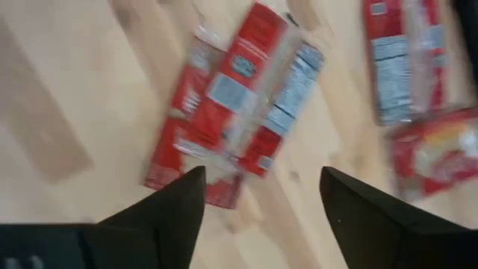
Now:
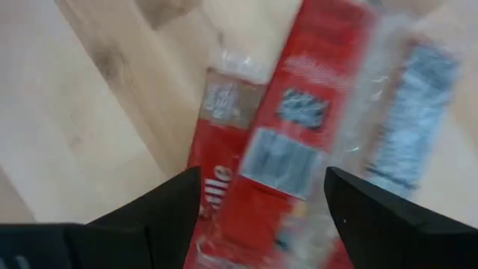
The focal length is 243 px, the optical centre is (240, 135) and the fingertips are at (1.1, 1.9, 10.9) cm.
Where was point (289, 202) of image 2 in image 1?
[230, 114]
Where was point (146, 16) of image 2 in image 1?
out of view
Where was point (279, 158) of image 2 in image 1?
[228, 90]
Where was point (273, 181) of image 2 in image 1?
[223, 102]
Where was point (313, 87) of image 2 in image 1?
[251, 56]
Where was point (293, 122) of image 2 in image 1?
[238, 72]
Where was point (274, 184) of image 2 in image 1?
[223, 104]
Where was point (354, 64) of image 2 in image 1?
[272, 48]
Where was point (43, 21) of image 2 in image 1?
out of view
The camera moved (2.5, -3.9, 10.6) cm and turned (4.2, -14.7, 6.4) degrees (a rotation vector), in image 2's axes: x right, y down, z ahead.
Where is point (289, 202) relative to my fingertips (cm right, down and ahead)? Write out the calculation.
Same point in image 1: (230, 114)
Lens distortion: small
Without the rotation = (230, 114) rotated by (-4.2, 14.7, -6.4) degrees = (292, 129)
Shift in y = 129 - 202 = -73 px
Pixels from centre = 129 - 135 = -6 px
Depth = (focal length * move down - pixels from centre * move ahead) / shift = (243 * (-3.9) - (-6) * 10.6) / (-73) = (-947.7 - (-63.6)) / (-73) = -884.1 / (-73) = 12.1 cm
Right of the camera = (x - centre x) * depth / focal length = (289 - 240) * 12.1 / 243 = 2.4 cm
Down from the camera = (y - centre y) * depth / focal length = (202 - 135) * 12.1 / 243 = 3.3 cm
Offset = (right, down, depth) - fingertips = (2.4, 3.3, 12.1) - (1.1, 1.9, 10.9) = (1.3, 1.4, 1.2) cm
Between the fingers? maybe
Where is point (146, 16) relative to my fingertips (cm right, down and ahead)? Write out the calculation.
Same point in image 1: out of view, so can't triangulate
Depth by eye: about 15.2 cm
Right of the camera = (x - centre x) * depth / focal length = (146 - 240) * 15.2 / 243 = -5.9 cm
Down from the camera = (y - centre y) * depth / focal length = (16 - 135) * 15.2 / 243 = -7.4 cm
Offset = (right, down, depth) - fingertips = (-5.9, -7.4, 15.2) - (1.1, 1.9, 10.9) = (-7.0, -9.3, 4.3) cm
Between the fingers? no
